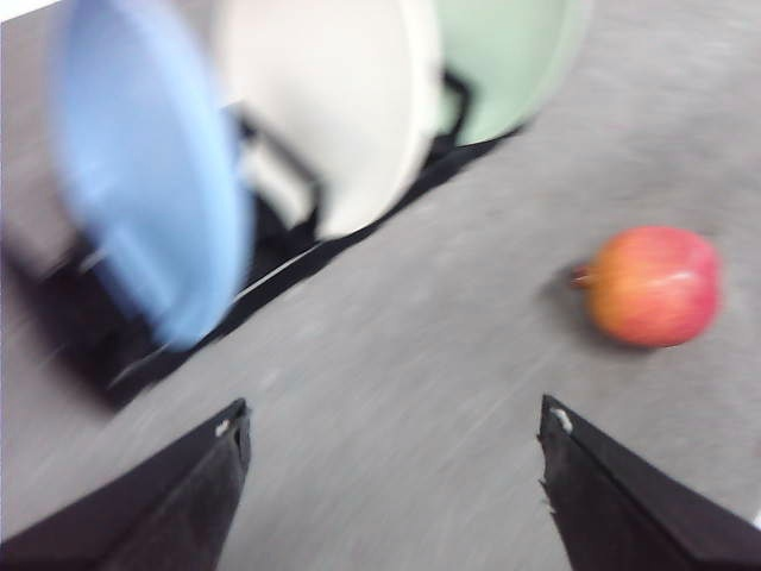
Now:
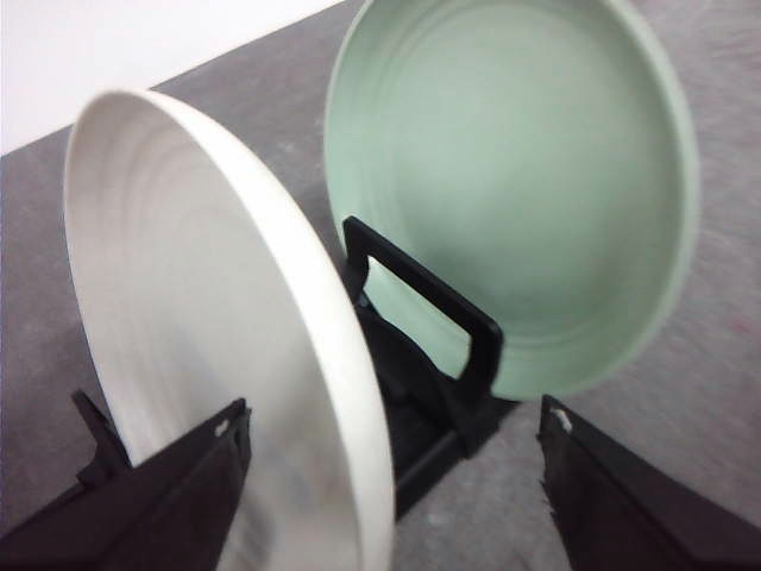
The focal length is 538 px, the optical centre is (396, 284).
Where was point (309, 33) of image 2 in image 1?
out of view
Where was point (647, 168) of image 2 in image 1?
out of view
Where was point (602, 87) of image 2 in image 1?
out of view
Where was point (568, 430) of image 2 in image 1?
on the gripper
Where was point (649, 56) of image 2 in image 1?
out of view
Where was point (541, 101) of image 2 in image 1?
out of view
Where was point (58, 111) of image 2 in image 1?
out of view
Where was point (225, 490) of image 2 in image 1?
on the gripper
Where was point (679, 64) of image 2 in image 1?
out of view
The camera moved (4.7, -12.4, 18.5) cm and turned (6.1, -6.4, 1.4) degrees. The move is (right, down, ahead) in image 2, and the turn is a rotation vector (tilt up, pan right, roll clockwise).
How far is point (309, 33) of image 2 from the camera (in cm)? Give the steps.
In image 1: out of view, so can't triangulate
Depth by eye ≈ 61.7 cm
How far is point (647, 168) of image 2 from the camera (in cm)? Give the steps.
In image 1: out of view, so can't triangulate
Depth by eye ≈ 20.6 cm
